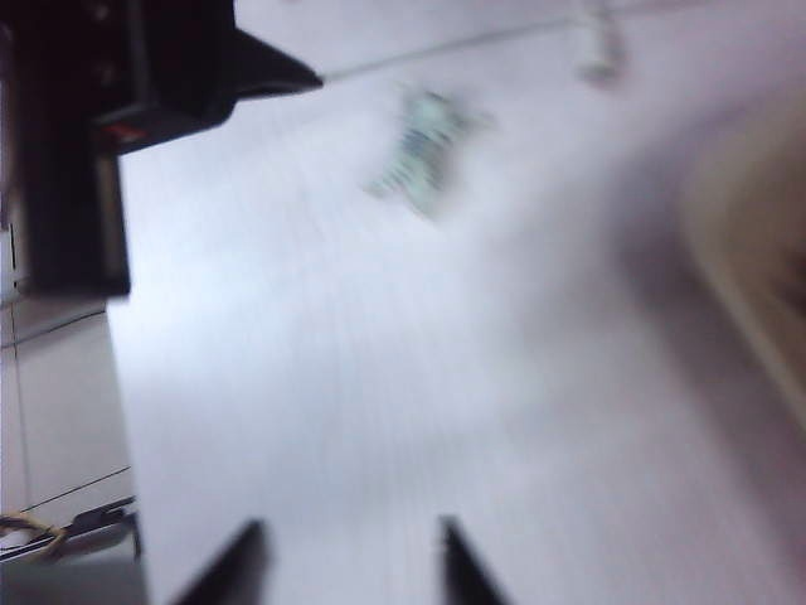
How far must I push the gripper forward so the fingertips line up with the box near (743, 265)? A rough figure will do.

13 cm

sideways move needed to align with the box near (743, 265)? A rough figure will do.

13 cm right

